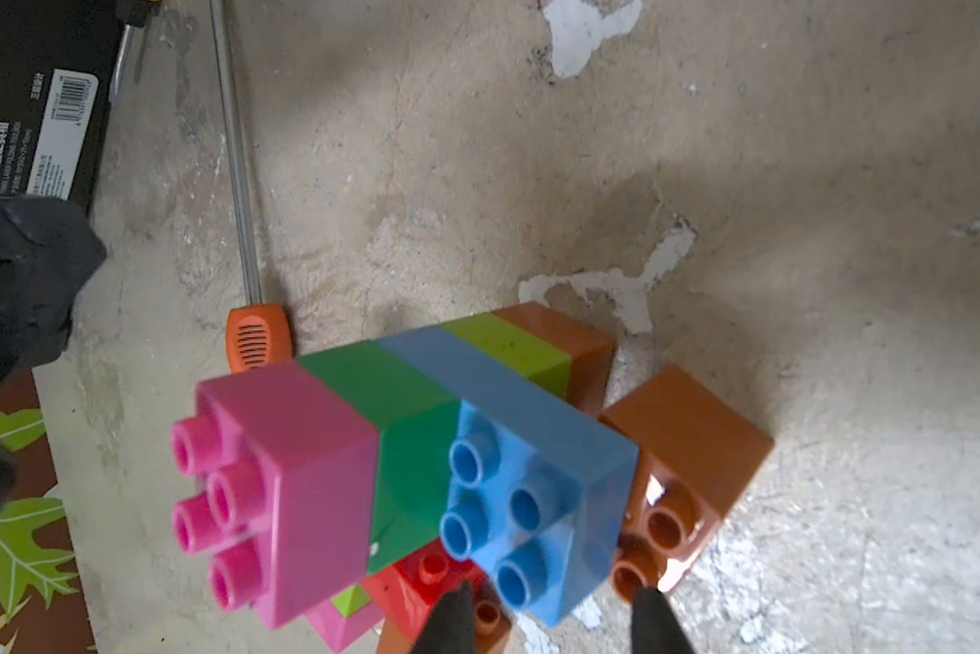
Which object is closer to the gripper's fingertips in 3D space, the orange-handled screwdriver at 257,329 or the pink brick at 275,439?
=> The pink brick
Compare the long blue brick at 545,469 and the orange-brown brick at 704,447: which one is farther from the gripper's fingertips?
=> The orange-brown brick
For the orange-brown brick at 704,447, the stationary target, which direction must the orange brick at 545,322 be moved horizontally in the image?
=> Right
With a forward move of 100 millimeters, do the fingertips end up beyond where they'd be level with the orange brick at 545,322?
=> Yes
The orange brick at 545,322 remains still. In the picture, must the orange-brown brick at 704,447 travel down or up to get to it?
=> Up
